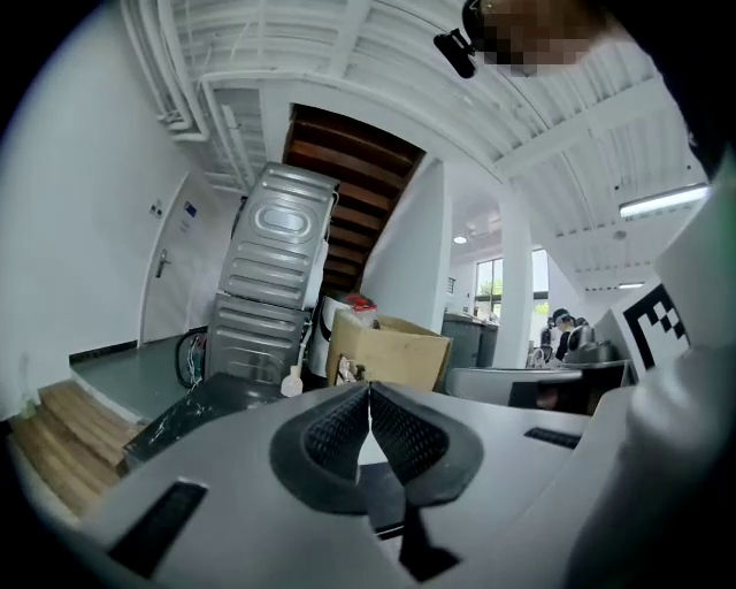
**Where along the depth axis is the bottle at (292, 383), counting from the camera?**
Depth: 54.1 cm.

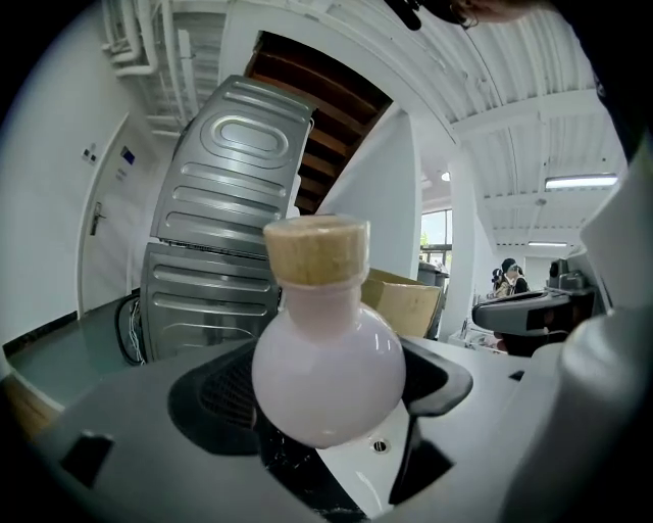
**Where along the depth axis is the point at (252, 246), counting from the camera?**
Depth: 51.3 cm.

